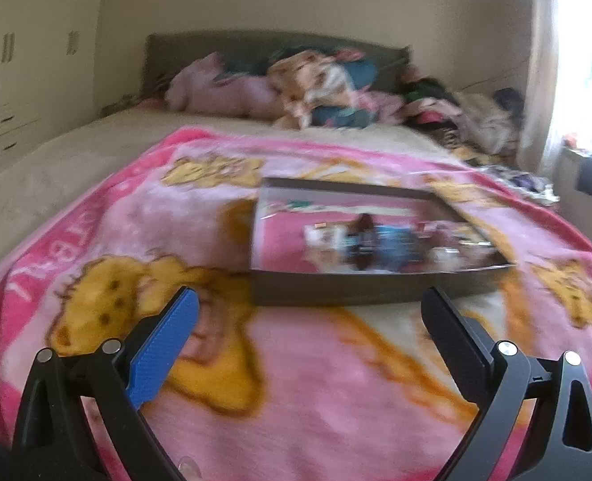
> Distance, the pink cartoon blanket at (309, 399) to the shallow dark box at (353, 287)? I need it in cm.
about 10.6 cm
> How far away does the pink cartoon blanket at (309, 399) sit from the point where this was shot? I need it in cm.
about 16.9 cm
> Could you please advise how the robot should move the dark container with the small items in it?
Please grip it firmly by its side and keep it level so that the items inside don't spill.
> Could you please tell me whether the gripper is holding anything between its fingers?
No, it isn't.
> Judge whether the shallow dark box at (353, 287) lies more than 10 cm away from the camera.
yes
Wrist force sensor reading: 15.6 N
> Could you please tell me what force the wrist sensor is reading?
The wrist force sensor is reading 15.6 N.
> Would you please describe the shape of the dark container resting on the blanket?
It is a shallow rectangle with low sides.
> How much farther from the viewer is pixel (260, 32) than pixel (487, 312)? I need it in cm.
about 142.4 cm
